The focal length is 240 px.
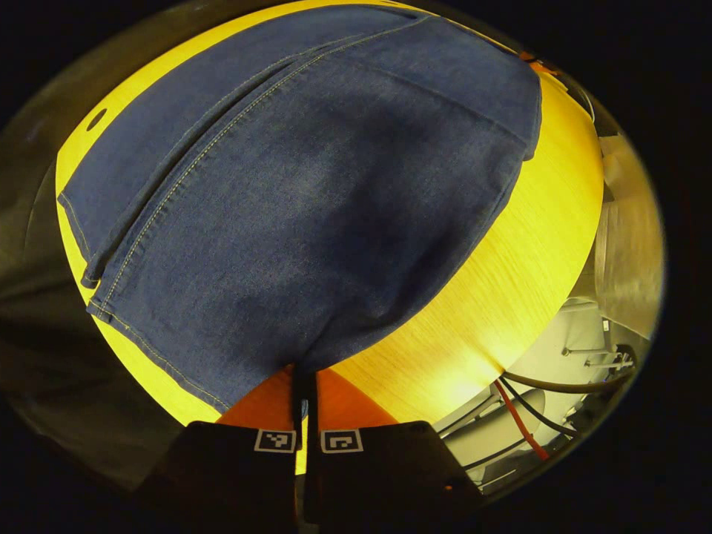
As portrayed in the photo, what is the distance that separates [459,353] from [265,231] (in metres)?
0.155

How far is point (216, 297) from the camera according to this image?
12.6cm

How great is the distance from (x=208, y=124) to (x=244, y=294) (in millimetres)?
138

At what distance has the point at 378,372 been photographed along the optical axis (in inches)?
5.55

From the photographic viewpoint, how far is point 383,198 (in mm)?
130

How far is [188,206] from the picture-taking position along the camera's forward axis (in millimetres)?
118

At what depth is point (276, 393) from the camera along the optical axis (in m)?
0.096

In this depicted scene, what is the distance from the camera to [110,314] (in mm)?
113

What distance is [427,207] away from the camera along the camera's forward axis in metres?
0.131

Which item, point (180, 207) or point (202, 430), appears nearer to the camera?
point (202, 430)

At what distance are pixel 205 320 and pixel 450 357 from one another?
0.167 metres

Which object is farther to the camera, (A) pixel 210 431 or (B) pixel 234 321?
(B) pixel 234 321

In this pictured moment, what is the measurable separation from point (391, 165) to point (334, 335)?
0.388 feet

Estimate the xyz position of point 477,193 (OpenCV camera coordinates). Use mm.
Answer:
(80, -52, 131)

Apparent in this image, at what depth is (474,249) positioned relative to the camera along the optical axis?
0.451 ft

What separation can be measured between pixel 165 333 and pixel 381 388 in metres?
0.161

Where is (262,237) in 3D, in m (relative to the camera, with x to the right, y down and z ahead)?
(-0.053, -0.019, 0.126)

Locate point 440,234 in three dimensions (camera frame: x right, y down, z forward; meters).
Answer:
(0.051, -0.021, 0.133)

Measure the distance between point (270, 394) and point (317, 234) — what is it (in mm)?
99

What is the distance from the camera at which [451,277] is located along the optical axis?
137 millimetres
